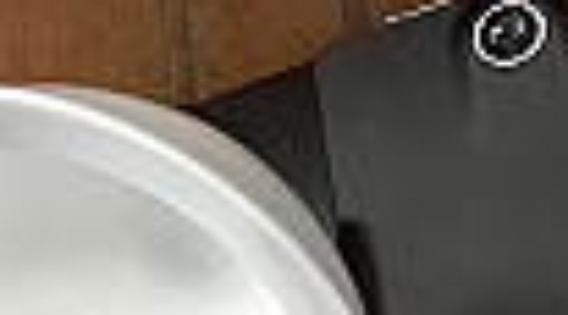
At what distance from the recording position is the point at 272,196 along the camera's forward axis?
122 mm

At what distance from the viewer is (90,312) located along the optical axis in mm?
159

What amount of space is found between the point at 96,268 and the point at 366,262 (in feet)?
1.042

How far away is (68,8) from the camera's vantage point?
1.022m

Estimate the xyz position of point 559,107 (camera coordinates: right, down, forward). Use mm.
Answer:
(214, -38, 401)

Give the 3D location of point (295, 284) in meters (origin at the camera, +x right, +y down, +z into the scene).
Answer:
(0.003, 0.030, 0.116)

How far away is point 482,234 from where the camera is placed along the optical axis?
409 millimetres

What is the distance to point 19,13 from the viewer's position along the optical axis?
1.070 meters

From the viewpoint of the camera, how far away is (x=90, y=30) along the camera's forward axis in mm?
991

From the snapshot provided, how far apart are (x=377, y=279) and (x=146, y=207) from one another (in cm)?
32.6

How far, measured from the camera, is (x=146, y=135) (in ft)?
0.364

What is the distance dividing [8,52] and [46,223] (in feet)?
3.620

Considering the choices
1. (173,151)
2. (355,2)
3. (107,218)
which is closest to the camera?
(173,151)

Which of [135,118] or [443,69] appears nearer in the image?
[135,118]

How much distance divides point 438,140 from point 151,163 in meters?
0.364

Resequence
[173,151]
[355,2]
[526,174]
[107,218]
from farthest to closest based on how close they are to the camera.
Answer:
[355,2], [526,174], [107,218], [173,151]

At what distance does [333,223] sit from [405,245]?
0.225 ft

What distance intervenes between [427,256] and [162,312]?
0.314 m

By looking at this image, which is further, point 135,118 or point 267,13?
point 267,13

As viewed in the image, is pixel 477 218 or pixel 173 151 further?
pixel 477 218

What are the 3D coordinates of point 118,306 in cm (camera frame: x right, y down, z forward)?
(-5.4, 4.8, 15.7)

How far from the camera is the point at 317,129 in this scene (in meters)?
0.518

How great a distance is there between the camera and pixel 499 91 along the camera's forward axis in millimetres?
421
